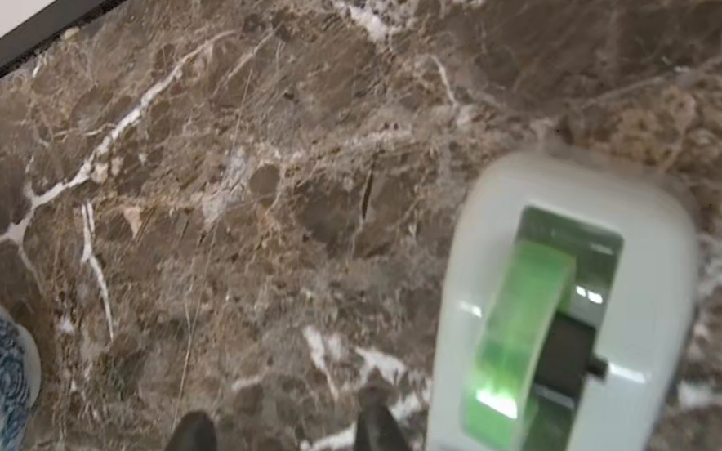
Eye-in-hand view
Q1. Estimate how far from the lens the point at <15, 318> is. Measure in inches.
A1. Roughly 12.7 in from the viewpoint.

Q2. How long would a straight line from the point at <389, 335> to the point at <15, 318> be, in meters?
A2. 0.245 m or so.

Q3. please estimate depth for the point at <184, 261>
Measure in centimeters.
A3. Its depth is about 26.1 cm.

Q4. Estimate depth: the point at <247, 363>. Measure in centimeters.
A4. Around 25.1 cm.

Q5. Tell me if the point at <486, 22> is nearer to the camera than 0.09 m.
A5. no

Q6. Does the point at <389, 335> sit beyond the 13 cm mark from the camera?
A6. yes

